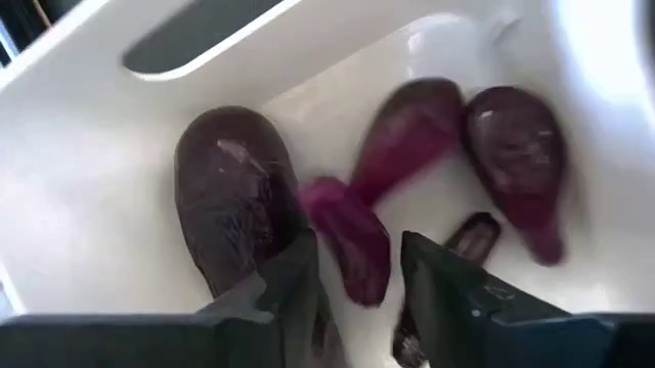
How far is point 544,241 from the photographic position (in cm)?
11.2

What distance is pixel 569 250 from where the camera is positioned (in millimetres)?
122

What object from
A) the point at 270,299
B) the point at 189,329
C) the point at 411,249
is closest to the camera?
the point at 189,329

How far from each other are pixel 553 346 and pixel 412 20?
0.118 meters

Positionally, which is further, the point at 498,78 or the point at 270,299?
the point at 498,78

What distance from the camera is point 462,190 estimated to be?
121 millimetres

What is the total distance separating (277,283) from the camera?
0.230ft

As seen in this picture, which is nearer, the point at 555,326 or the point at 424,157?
the point at 555,326

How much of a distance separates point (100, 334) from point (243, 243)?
77mm

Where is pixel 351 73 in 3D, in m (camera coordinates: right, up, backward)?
(0.008, 0.046, -0.133)

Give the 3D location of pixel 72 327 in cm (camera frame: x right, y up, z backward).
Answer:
(-2.8, -1.5, -3.5)

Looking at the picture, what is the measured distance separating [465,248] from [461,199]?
1.8 centimetres

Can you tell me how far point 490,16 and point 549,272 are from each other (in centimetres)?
9.7

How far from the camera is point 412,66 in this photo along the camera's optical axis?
12.7 cm

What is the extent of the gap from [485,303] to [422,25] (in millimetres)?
105

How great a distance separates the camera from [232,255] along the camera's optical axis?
114 millimetres

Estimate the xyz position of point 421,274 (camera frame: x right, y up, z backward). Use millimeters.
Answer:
(24, -22, -86)

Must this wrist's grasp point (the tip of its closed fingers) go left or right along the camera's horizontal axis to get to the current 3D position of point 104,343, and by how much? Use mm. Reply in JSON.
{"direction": "left", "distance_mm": 35}

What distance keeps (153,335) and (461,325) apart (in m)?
0.056

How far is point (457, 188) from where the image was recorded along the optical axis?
0.399 feet

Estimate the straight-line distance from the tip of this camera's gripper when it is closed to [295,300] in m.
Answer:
0.042

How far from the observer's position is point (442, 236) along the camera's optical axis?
12.6 centimetres

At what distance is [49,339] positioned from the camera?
36 mm

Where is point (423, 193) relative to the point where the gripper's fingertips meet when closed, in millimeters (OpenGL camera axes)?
(25, 17, -16)

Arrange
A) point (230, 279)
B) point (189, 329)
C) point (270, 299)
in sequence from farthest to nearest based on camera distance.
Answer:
point (230, 279) > point (270, 299) > point (189, 329)
